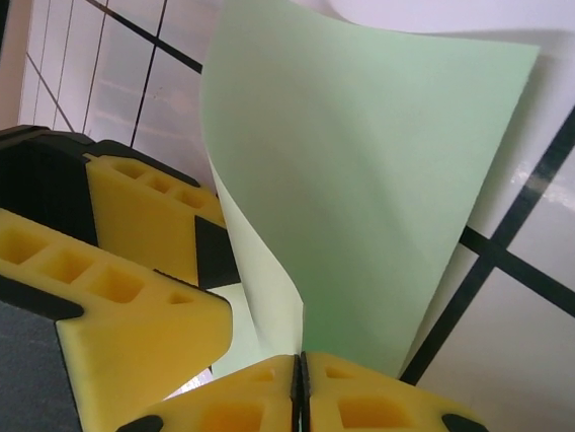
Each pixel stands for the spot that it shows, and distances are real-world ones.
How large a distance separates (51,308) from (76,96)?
30.7cm

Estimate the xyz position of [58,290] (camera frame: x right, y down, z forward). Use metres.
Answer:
(-0.047, 0.015, 0.082)

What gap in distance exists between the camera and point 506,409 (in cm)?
7.8

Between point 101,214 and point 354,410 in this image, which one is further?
point 101,214

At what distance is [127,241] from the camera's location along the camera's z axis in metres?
0.139

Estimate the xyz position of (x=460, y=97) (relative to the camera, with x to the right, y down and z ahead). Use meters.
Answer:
(0.038, -0.026, 0.088)

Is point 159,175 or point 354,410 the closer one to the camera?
point 354,410

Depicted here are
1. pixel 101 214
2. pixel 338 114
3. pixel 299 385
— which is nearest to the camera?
pixel 299 385

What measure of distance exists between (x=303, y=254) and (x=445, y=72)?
0.057 meters

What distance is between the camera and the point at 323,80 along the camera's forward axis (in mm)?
115

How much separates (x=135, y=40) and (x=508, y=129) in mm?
223

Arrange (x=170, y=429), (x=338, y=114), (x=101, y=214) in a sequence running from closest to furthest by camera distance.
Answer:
1. (x=170, y=429)
2. (x=338, y=114)
3. (x=101, y=214)

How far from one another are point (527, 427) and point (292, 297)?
0.055 m

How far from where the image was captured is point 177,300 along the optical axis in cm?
9.7

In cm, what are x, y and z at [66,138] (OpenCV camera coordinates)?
(-7.6, -2.7, 13.9)

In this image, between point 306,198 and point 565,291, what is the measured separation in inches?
2.54

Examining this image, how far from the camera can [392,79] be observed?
10.1 cm

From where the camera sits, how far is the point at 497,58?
8.2 cm

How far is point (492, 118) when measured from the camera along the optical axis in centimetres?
8.2

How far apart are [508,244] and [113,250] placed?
0.123 metres

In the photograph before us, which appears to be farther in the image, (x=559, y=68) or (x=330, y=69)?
(x=330, y=69)

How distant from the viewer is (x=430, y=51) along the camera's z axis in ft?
0.308

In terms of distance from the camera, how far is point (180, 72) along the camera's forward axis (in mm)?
191
